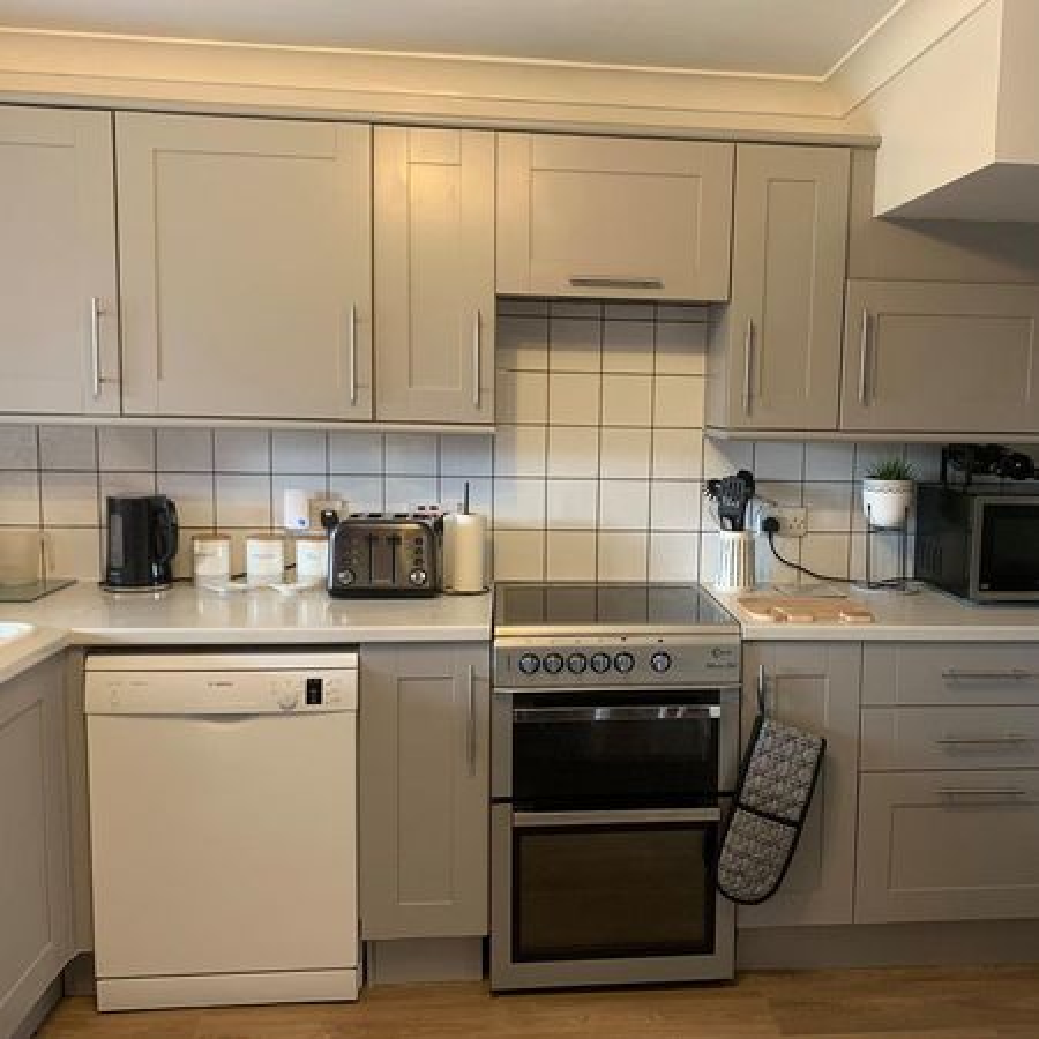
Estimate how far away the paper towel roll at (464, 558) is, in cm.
247.5
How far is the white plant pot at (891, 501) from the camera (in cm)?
257.6
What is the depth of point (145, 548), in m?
2.438
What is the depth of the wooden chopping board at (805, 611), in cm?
229.3
